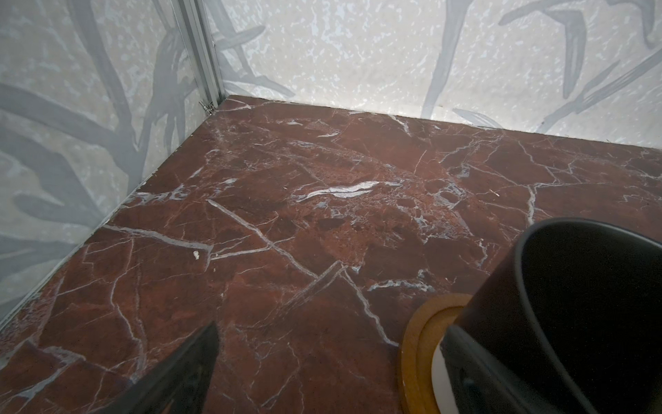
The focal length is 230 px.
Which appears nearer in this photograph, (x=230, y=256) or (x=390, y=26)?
(x=230, y=256)

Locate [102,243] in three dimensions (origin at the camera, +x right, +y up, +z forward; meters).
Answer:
(-0.200, -0.030, 0.203)

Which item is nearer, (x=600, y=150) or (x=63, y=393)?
(x=63, y=393)

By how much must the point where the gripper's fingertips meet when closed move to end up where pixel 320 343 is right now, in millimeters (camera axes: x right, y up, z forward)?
(-6, -38, 67)

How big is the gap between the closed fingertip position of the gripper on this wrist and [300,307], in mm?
88

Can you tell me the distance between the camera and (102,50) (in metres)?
0.256

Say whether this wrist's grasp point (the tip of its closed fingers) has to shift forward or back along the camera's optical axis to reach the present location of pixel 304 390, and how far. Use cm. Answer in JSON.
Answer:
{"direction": "forward", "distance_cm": 5.0}

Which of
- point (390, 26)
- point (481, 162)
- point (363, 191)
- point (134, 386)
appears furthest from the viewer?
point (390, 26)

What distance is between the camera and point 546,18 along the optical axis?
0.320 metres

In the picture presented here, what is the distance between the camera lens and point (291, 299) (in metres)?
0.180

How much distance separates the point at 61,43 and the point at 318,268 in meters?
0.315

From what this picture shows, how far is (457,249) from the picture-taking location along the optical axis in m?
0.220

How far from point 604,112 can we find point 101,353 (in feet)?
2.253

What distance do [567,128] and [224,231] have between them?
0.567 meters

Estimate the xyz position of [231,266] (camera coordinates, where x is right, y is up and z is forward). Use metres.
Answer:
(-0.083, -0.047, 0.196)

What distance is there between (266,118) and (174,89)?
0.491ft

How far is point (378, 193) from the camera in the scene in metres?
0.264

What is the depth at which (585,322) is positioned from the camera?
0.115 meters

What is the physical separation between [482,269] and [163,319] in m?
0.259

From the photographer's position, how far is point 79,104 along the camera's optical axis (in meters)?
0.241

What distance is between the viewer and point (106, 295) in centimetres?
17.4

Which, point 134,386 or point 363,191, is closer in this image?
point 134,386

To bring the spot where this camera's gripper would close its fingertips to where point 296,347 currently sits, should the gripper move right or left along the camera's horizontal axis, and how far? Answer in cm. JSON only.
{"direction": "left", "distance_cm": 2.2}

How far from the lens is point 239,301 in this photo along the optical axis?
0.582 ft

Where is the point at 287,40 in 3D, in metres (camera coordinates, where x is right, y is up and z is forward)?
(-0.069, 0.249, 0.375)

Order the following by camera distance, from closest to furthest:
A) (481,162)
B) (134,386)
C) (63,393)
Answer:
(134,386), (63,393), (481,162)

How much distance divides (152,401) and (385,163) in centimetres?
28.6
